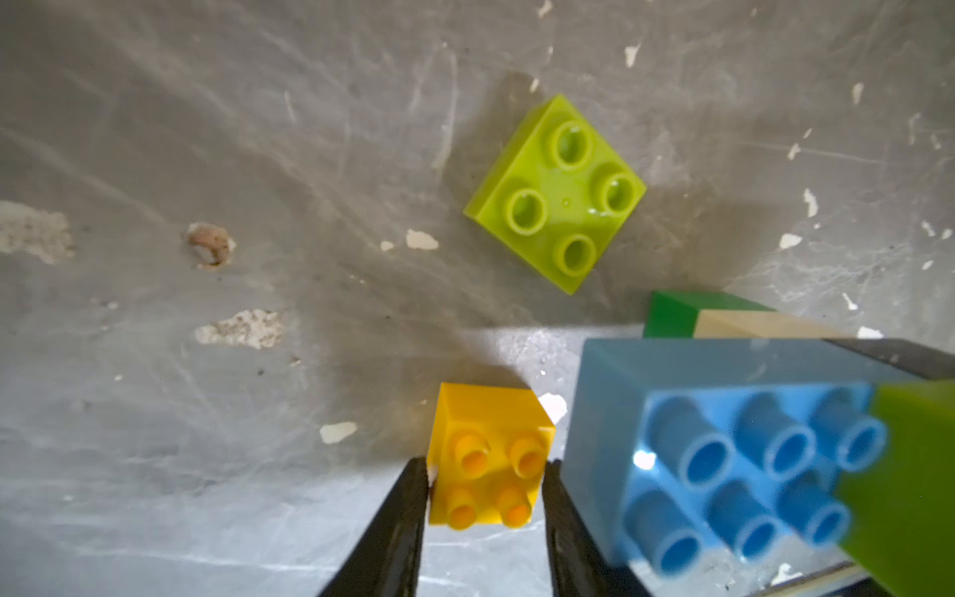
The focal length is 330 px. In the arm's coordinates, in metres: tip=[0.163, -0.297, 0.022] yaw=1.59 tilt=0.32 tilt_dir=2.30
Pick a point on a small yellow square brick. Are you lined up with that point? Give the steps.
Small yellow square brick: pixel (490, 413)
Where the gripper would land: (480, 480)
Error right in the picture ≈ 0.003 m
Error up in the picture ≈ 0.020 m
Picture right, in the arm's axes = (cos(yaw), sin(yaw)) = (cos(1.59), sin(1.59)) = (-0.019, 1.000)
Picture up, in the arm's axes = (-sin(yaw), cos(yaw)) = (-1.000, -0.019)
Move = error right * picture right + error up * picture up = 0.003 * (-0.019, 1.000) + 0.020 * (-1.000, -0.019) = (-0.020, 0.003) m
Goal = tip + move = (0.163, -0.297) + (-0.020, 0.003) = (0.143, -0.294) m
Length of the move = sqrt((-0.020)^2 + 0.003^2) = 0.02022 m
Lined up (within 0.02 m)? 0.02022 >= 0.02, so no
